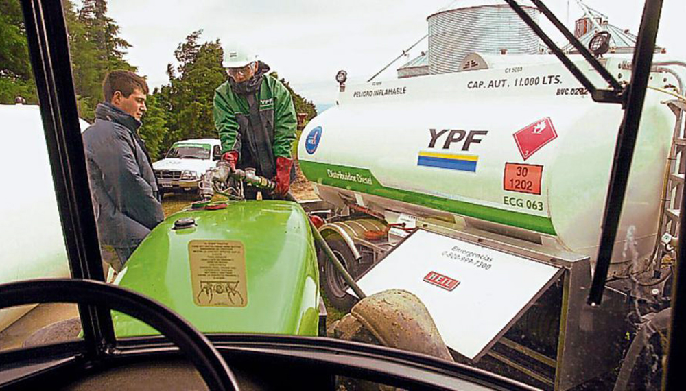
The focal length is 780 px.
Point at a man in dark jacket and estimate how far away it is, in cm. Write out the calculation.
Location: (121, 168)
Opposite edges: (117, 70), (120, 269)
Size in the image = √((120 − 117)² + (269 − 70)²) = 199 px
Real size ≈ 111.2 cm
Depth = focal length × real size / size in the image = 780 × 111.2 / 199 = 435.9 cm
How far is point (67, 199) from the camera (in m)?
3.927
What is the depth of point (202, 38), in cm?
424.7
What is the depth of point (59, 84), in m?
3.833
